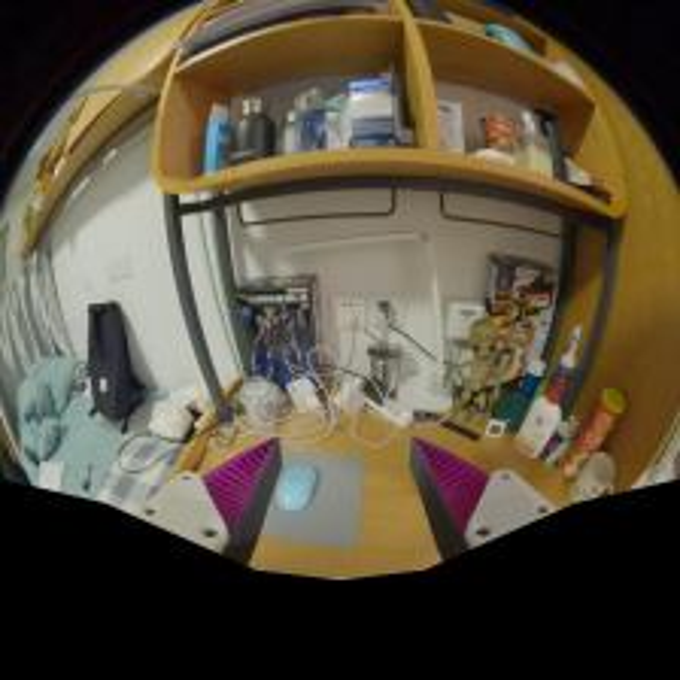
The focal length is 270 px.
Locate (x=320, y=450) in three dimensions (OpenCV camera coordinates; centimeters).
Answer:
(-4.4, 24.2, 54.0)

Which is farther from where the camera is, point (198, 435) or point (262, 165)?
point (198, 435)

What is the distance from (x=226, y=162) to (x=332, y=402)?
0.593 metres

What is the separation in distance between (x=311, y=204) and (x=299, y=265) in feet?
0.503

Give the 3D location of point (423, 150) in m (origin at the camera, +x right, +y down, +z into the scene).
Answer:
(0.098, -0.223, 0.243)

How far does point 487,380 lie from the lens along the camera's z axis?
24.64 inches

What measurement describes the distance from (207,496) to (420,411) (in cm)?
57.3

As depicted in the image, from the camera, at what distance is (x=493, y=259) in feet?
1.664

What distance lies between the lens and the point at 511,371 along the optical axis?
60.1cm

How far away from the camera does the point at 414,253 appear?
0.574 m

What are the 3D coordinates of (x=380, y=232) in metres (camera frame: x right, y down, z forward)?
(0.091, -0.241, 0.562)

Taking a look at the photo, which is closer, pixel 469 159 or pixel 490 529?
pixel 490 529

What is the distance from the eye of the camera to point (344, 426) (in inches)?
23.69

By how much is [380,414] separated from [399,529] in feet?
0.994

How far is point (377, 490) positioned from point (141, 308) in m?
0.972

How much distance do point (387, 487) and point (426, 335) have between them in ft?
1.275

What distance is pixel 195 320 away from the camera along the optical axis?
0.485 meters

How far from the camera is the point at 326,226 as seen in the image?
57.5cm

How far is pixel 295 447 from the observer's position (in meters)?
0.551

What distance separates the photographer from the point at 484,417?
1.875 ft

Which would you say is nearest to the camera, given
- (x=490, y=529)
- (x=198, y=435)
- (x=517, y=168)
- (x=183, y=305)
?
(x=490, y=529)

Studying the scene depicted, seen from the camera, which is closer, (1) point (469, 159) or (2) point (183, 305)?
(1) point (469, 159)

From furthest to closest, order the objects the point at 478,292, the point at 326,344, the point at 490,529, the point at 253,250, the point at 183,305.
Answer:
the point at 326,344 > the point at 253,250 > the point at 478,292 > the point at 183,305 > the point at 490,529
